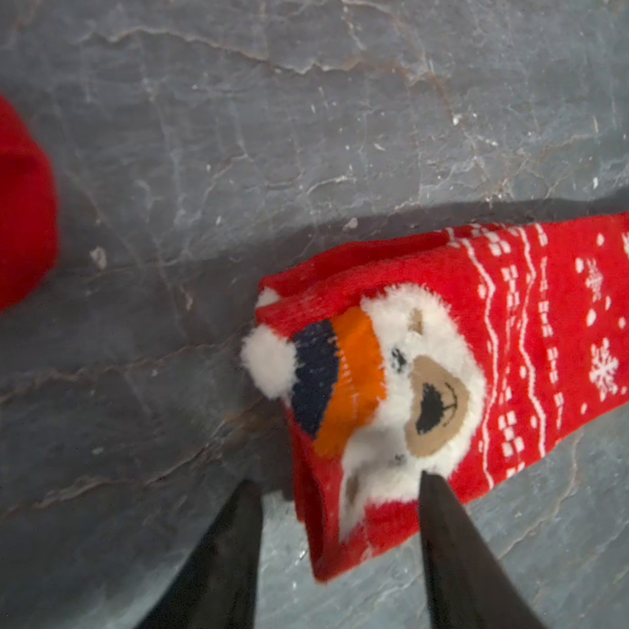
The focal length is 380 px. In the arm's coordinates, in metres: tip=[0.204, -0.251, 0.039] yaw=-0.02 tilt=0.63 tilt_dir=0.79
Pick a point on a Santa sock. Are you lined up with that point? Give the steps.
Santa sock: pixel (436, 350)
Going straight down, the gripper lands at: (338, 504)
Offset right in the picture ≈ 0.029 m
Offset up in the picture ≈ 0.036 m
Picture right, in the arm's axes = (cos(yaw), sin(yaw)) = (cos(-0.02), sin(-0.02)) = (1.000, -0.020)
Picture up, in the arm's axes = (-sin(yaw), cos(yaw)) = (0.020, 1.000)
Move = offset right · picture right + offset up · picture up = 0.029 · (1.000, -0.020) + 0.036 · (0.020, 1.000) = (0.030, 0.035) m
Target = tip + move = (0.204, -0.251) + (0.030, 0.035) = (0.234, -0.216) m
Length of the move = √(0.030² + 0.035²) = 0.046 m
Lined up (within 0.02 m)? 0.046 ≥ 0.02, so no
